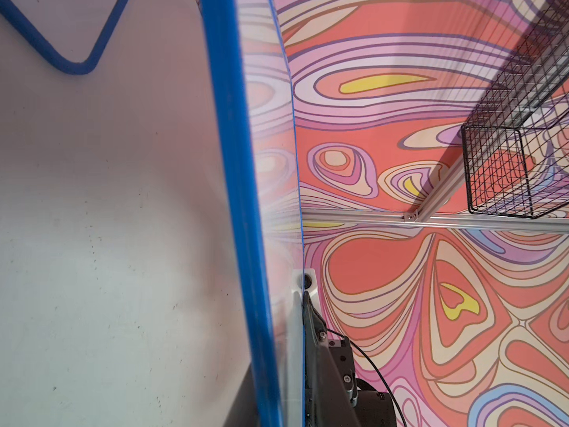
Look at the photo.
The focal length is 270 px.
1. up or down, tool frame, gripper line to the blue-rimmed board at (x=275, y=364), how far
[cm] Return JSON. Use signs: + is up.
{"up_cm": 2.2}
